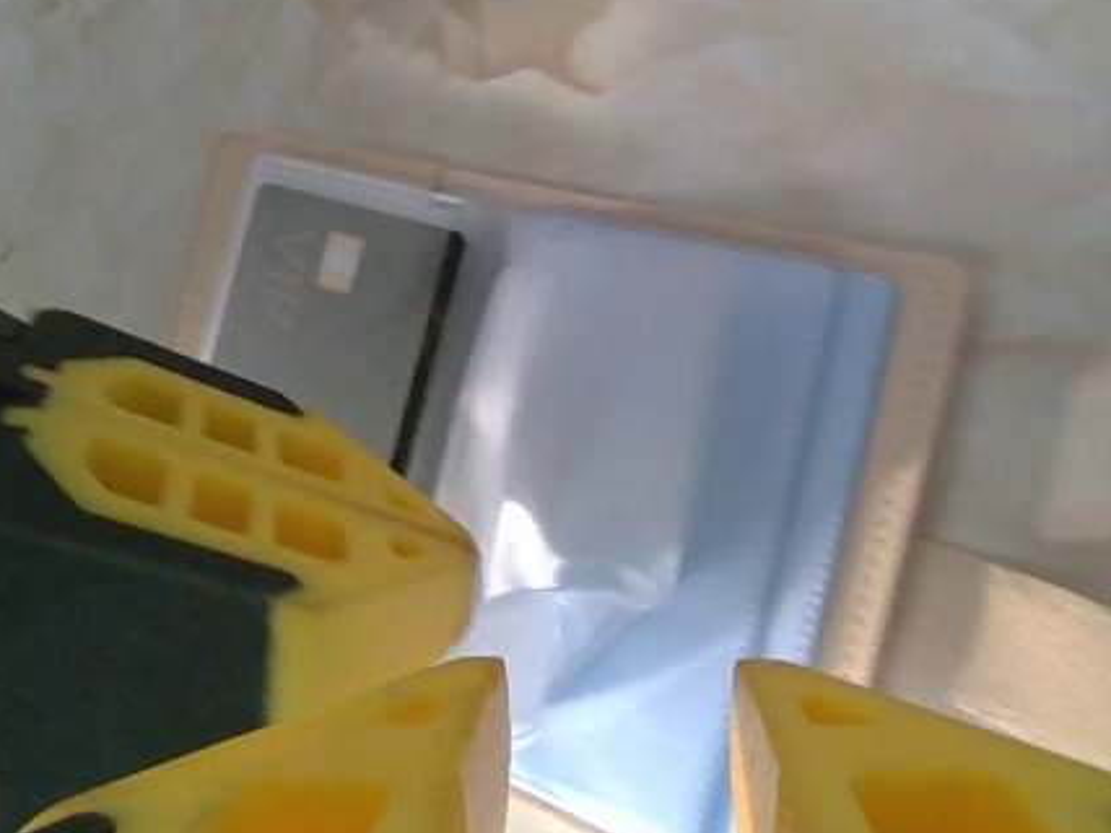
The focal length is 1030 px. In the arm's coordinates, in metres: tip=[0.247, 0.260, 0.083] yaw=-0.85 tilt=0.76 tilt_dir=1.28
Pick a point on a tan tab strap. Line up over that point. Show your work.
Tan tab strap: pixel (1096, 688)
Where the gripper would land: (827, 629)
Gap right in the image ≈ 0.037 m
Gap up in the image ≈ -0.008 m
Image right, in the arm's axes = (cos(yaw), sin(yaw)) = (cos(-0.85), sin(-0.85)) = (0.660, -0.751)
Image up, in the arm's axes = (-sin(yaw), cos(yaw)) = (0.751, 0.660)
Move = gap right × image right + gap up × image up = 0.037 × (0.660, -0.751) + (-0.008) × (0.751, 0.660) = (0.018, -0.033) m
New position = tip + move = (0.247, 0.260) + (0.018, -0.033) = (0.265, 0.227) m
Length of the move = √(0.018² + (-0.033)²) = 0.038 m
Lined up to begin with (within 0.02 m)? 0.038 ≥ 0.02, so no
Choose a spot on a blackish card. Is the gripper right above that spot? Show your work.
Blackish card: pixel (338, 323)
Where the gripper would land: (827, 629)
Gap right in the image ≈ -0.098 m
Gap up in the image ≈ 0.055 m
Image right, in the arm's axes = (cos(yaw), sin(yaw)) = (cos(-0.85), sin(-0.85)) = (0.660, -0.751)
Image up, in the arm's axes = (-sin(yaw), cos(yaw)) = (0.751, 0.660)
Move = gap right × image right + gap up × image up = -0.098 × (0.660, -0.751) + 0.055 × (0.751, 0.660) = (-0.023, 0.110) m
New position = tip + move = (0.247, 0.260) + (-0.023, 0.110) = (0.224, 0.370) m
Length of the move = √((-0.023)² + 0.110²) = 0.112 m
Lined up (within 0.02 m)? 0.112 ≥ 0.02, so no
